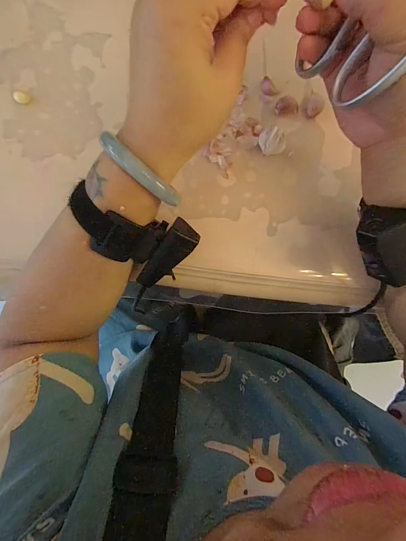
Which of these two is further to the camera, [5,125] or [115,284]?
[5,125]

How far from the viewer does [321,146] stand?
0.296 m

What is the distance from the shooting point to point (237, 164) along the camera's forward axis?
0.290m

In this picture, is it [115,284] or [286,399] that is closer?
[115,284]

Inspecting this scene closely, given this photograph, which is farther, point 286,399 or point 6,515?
point 286,399

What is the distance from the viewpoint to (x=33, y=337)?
0.242 metres

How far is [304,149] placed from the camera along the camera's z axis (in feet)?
0.964

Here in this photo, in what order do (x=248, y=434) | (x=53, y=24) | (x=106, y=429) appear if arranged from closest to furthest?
1. (x=106, y=429)
2. (x=248, y=434)
3. (x=53, y=24)

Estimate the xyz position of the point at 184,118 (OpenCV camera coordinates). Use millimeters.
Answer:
(-11, -95, 169)

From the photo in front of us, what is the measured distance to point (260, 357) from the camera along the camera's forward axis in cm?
39.2

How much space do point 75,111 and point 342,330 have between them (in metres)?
0.679

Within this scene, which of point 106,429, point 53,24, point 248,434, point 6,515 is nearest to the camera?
point 6,515

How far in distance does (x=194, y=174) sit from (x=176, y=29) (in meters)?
0.151

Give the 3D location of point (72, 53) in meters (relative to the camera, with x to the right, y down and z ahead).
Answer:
(-0.144, -0.239, 0.297)

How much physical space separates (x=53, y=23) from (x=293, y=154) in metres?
0.303

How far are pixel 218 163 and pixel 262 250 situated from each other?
0.342 ft

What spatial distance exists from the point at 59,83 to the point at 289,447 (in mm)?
443

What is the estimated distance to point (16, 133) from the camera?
29.1 cm

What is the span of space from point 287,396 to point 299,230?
7.47 inches

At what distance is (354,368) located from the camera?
819 mm

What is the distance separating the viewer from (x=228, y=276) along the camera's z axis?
0.294 meters

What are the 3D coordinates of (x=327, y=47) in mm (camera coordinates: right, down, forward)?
(87, -157, 189)

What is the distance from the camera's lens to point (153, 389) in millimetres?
316
